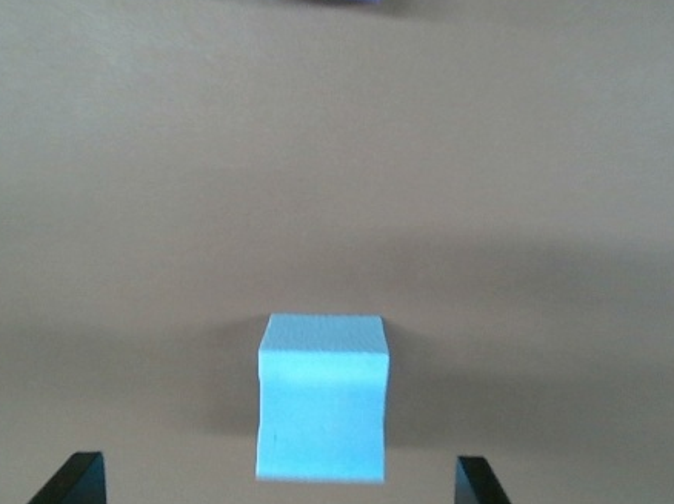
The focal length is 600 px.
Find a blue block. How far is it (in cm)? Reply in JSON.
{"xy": [323, 361], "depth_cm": 26.6}
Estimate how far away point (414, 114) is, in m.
0.30
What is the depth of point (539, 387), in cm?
32.9
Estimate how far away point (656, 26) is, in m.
0.29
